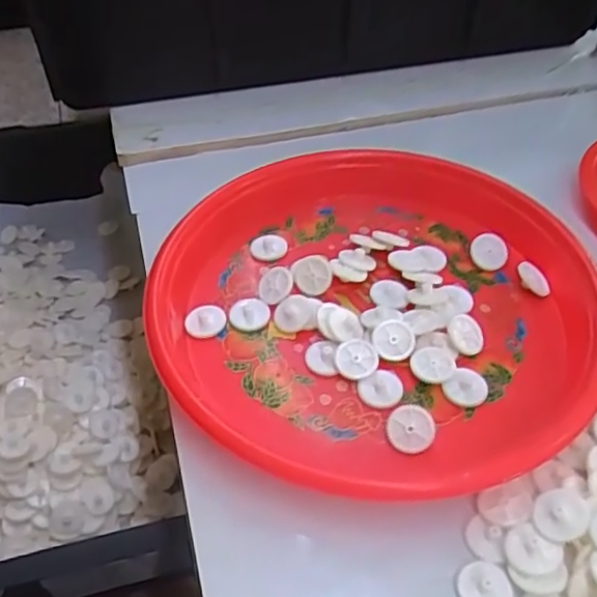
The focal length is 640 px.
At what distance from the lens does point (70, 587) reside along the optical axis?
41.1cm

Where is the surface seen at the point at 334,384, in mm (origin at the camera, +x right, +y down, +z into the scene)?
(18, 43, 322)

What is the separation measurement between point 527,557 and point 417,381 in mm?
94

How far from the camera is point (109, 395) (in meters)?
0.515

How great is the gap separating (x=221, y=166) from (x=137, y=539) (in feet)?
0.854

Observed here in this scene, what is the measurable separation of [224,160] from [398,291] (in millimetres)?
184

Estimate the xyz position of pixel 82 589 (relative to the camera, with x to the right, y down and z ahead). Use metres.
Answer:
(-0.142, 0.190, 0.418)

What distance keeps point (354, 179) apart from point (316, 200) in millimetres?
28

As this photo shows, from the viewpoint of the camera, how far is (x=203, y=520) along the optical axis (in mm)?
278

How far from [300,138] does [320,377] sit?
21.7 centimetres

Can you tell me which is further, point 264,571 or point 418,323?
point 418,323

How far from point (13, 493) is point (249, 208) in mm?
269

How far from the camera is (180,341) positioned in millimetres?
338

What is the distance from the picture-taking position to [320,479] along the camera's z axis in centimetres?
26.0

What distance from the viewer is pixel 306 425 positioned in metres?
0.307

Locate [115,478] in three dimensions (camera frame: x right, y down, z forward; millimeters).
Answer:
(-134, 132, 467)

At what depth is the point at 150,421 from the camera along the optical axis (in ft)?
1.686

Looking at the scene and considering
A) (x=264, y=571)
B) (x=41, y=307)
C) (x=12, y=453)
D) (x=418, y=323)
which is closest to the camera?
(x=264, y=571)

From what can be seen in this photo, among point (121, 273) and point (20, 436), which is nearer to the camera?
point (20, 436)

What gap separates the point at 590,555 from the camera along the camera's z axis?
250 millimetres

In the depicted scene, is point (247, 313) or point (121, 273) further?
point (121, 273)

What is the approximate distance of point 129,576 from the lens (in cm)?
42.1

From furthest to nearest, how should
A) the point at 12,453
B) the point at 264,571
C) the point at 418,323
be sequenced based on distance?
the point at 12,453 → the point at 418,323 → the point at 264,571
